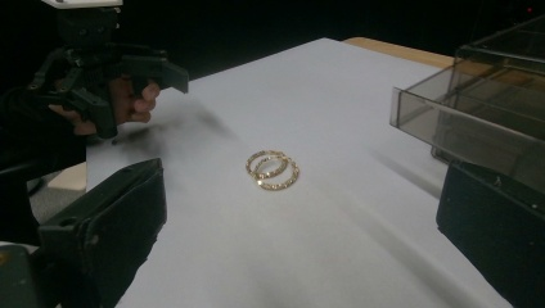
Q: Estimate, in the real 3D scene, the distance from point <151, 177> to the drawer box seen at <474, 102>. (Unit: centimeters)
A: From point <151, 177> to the drawer box seen at <474, 102> it is 23.5 cm.
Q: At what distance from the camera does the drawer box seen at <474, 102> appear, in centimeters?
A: The estimated depth of the drawer box seen at <474, 102> from the camera is 21.0 cm.
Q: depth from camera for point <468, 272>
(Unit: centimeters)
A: In camera coordinates, point <468, 272> has a depth of 17.9 cm.
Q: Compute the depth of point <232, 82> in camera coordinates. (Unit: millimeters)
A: The distance between the lens and point <232, 82> is 490 mm.
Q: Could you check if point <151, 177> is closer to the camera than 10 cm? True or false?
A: true
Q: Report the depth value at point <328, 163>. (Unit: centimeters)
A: Point <328, 163> sits 28.2 cm from the camera.
